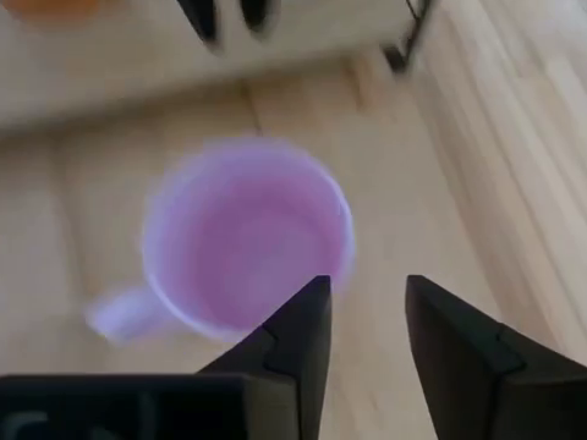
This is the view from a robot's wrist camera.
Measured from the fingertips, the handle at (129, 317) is 114 millimetres away.
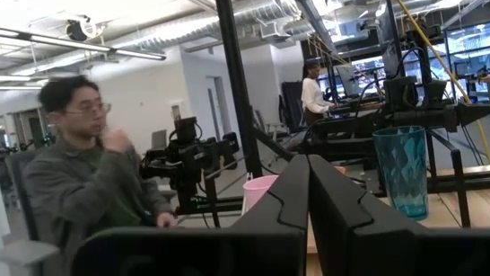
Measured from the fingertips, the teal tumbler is 425 millimetres away.
